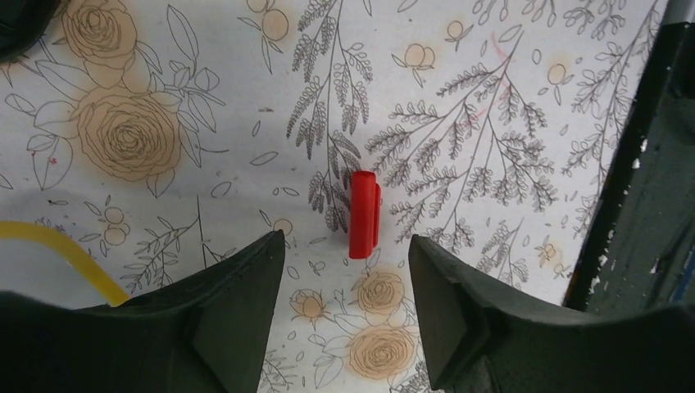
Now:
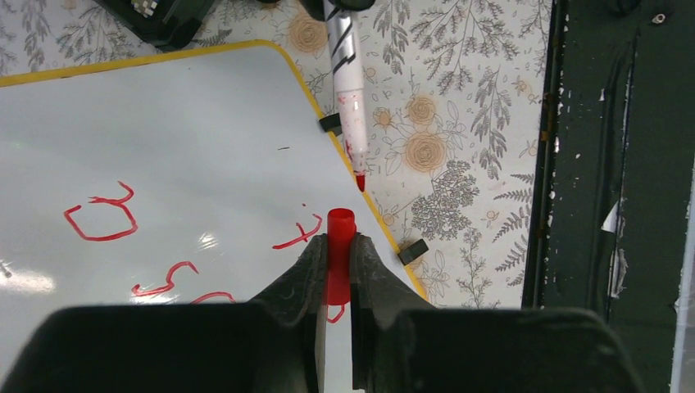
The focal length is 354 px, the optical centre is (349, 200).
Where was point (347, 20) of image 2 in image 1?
moved
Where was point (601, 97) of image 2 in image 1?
[653, 269]
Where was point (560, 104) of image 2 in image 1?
[597, 279]
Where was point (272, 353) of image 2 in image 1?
on the gripper
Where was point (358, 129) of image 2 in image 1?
moved
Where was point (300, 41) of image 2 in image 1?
[109, 155]
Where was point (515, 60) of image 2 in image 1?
[548, 212]
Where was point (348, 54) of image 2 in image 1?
moved
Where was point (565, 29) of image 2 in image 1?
[636, 164]
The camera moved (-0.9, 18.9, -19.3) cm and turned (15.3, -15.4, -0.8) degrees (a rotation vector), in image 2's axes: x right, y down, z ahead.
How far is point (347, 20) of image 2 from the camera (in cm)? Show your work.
Match in image 1: it moved, so can't triangulate
Depth by eye ~ 10.4 cm
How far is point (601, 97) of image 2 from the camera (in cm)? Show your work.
Match in image 1: (653, 269)
Lens distortion: small
Corrected for the turn = (653, 269) rotated by (-15.3, 15.4, 0.8) degrees = (935, 435)
Shift in y = 435 - 97 = 338 px
Pixels from centre = 435 - 200 = 235 px
Depth = (focal length * move down - pixels from centre * move ahead) / shift = (354 * 18.9 - 235 * (-19.3)) / 338 = (6690.6 - (-4535.5)) / 338 = 11226.1 / 338 = 33.2 cm
